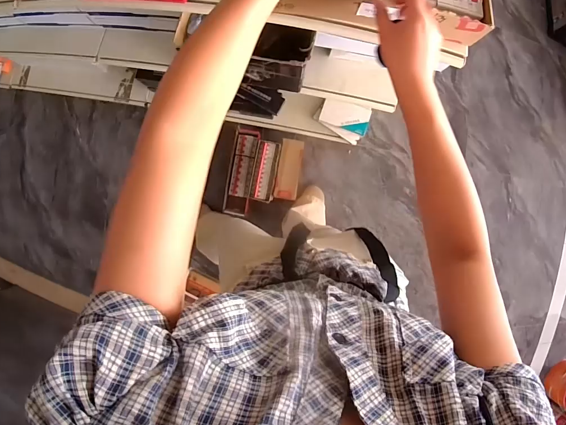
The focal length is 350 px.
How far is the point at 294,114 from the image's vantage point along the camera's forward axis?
1238 mm

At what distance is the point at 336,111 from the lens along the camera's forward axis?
1.25 m

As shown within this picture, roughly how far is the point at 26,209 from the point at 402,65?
1.83 metres

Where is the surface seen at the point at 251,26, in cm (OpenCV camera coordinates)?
(-3.6, -19.0, 31.9)

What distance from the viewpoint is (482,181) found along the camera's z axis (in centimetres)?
143.4

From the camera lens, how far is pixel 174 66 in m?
0.29

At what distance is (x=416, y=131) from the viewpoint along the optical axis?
360 mm

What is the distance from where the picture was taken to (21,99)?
139.0 centimetres

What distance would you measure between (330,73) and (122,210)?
745 millimetres

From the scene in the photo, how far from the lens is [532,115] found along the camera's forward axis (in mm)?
1453

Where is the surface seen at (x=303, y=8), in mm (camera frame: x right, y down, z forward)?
(26, -290, 431)

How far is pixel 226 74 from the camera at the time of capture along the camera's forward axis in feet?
1.02

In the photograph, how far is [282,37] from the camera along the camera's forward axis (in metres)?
0.74

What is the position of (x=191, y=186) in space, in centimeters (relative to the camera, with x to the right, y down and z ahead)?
(-7.8, -2.1, 28.7)
